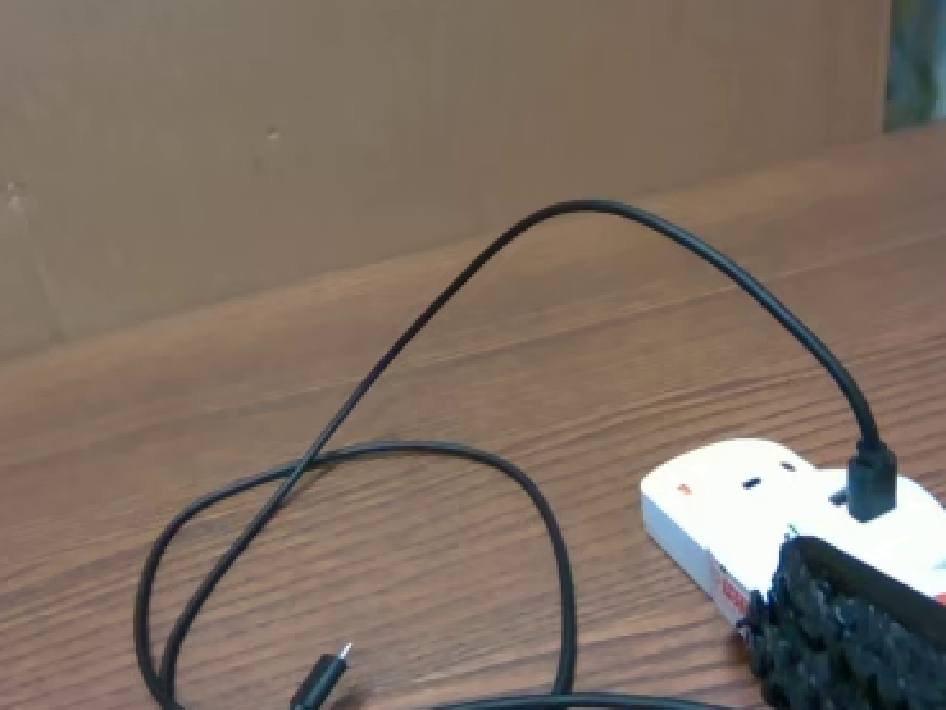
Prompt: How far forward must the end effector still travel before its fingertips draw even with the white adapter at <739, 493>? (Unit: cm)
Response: 17.7 centimetres

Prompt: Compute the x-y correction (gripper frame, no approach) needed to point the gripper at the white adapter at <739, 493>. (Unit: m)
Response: right: 0.137 metres, down: 0.134 metres

